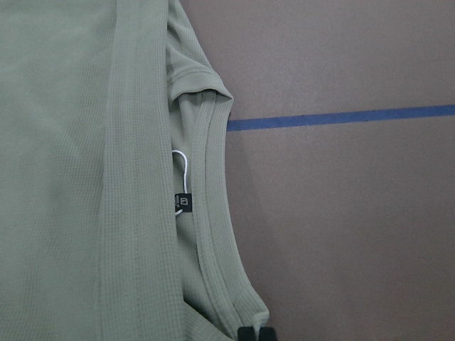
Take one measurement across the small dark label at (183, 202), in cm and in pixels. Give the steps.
True span ~ 1.3 cm
Opposite edges: (183, 193), (183, 211)
Apparent span = 211 - 193 = 18 px
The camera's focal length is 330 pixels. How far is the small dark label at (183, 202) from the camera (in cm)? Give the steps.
Distance from the camera = focal length * true span / apparent span = 330 * 1.3 / 18 = 23.8 cm
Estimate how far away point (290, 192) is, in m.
0.237
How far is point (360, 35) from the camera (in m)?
0.305
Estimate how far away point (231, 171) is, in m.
0.244
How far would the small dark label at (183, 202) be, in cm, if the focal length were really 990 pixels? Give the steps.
Distance from the camera = focal length * true span / apparent span = 990 * 1.3 / 18 = 71.5 cm
